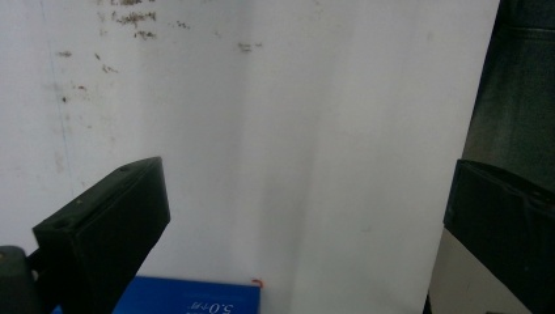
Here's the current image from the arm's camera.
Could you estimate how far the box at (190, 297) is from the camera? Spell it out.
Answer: Two hundred twenty-seven millimetres.
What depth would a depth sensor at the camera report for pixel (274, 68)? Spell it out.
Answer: One hundred ninety-five millimetres.
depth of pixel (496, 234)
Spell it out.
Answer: Seventy-two millimetres.
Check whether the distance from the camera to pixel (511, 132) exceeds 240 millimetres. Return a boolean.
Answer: True
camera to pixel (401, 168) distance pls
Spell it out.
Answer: Two hundred twelve millimetres.
